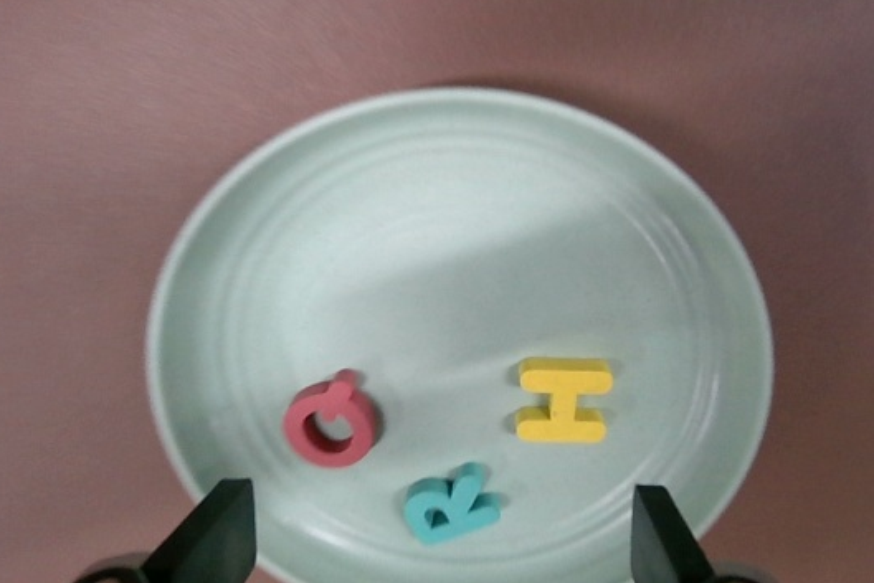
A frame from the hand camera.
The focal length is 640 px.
As far as I can tell, the red letter is 23.6 centimeters from the camera.
For the red letter, the width is 3.3 centimeters.
